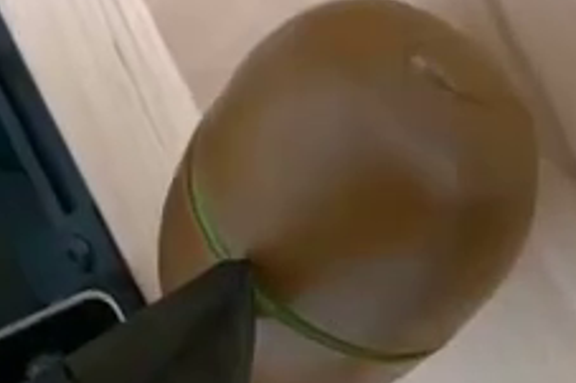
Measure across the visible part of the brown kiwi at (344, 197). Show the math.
Actual size ≈ 4.8 cm
Edge pixels: (229, 82), (468, 321)
Size in pixels = √((468 − 229)² + (321 − 82)²) = 338 px
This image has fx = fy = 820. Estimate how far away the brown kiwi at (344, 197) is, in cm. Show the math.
Distance = focal length × actual size / size in pixels = 820 × 4.8 / 338 = 11.6 cm
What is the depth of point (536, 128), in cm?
13.5
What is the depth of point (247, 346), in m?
0.099
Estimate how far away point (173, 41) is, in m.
0.172
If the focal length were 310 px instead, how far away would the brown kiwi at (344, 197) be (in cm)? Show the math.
Distance = focal length × actual size / size in pixels = 310 × 4.8 / 338 = 4.4 cm
